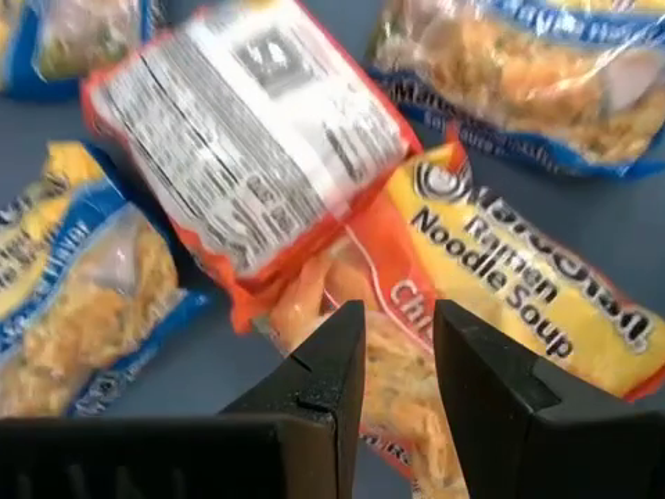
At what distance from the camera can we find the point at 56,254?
0.21 metres

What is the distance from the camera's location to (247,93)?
194mm

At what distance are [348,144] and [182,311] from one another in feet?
0.33

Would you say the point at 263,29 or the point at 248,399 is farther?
the point at 263,29

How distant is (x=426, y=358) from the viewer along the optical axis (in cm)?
15.7

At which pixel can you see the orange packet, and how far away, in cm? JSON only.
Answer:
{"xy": [507, 300], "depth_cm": 15.1}

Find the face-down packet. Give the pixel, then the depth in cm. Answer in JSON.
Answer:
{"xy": [258, 153], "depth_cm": 18.8}

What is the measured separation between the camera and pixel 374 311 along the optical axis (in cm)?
16.6

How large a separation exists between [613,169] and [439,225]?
0.226 ft

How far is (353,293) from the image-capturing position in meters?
0.17

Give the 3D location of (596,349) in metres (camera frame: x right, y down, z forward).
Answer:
(0.088, 0.034, 0.144)

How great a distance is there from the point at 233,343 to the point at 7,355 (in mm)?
95

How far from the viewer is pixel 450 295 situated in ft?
0.51

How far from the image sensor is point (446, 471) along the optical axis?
153mm

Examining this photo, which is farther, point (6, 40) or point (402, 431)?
point (6, 40)

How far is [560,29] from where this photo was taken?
0.18m

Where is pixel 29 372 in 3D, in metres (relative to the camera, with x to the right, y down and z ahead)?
(-0.127, 0.052, 0.199)

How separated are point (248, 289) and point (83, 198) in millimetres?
89

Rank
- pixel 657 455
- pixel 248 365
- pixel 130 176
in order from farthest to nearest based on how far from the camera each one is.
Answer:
1. pixel 130 176
2. pixel 248 365
3. pixel 657 455
